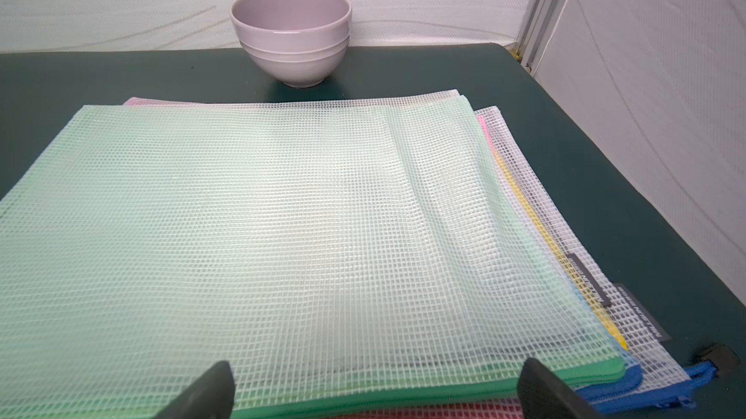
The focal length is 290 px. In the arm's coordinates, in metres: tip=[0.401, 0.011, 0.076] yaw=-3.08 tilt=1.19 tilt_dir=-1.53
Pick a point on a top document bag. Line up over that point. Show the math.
Top document bag: pixel (264, 238)
Going straight down, the gripper lands at: (370, 417)
Gap right in the picture ≈ -0.071 m
Gap up in the picture ≈ 0.096 m
Picture right, in the arm's axes = (cos(yaw), sin(yaw)) = (cos(-3.08), sin(-3.08)) = (-0.998, -0.062)
Picture up, in the arm's axes = (-sin(yaw), cos(yaw)) = (0.062, -0.998)
Move = gap right × picture right + gap up × picture up = -0.071 × (-0.998, -0.062) + 0.096 × (0.062, -0.998) = (0.077, -0.091) m
Target = tip + move = (0.401, 0.011) + (0.077, -0.091) = (0.478, -0.080) m
Distance to move = √(0.077² + (-0.091)²) = 0.119 m
Lined up before moving (within 0.02 m)? 0.119 ≥ 0.02, so no
